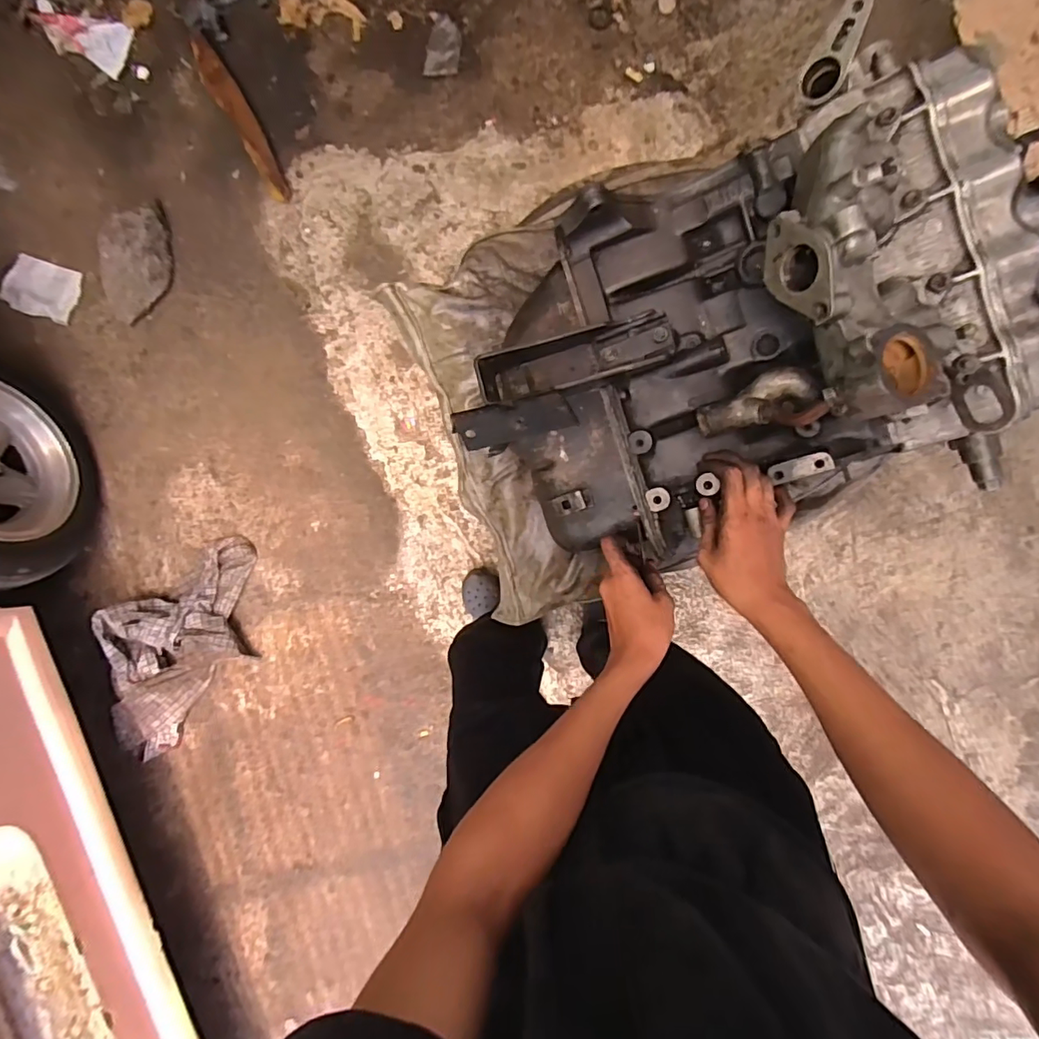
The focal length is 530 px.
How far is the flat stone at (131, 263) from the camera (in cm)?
123.9
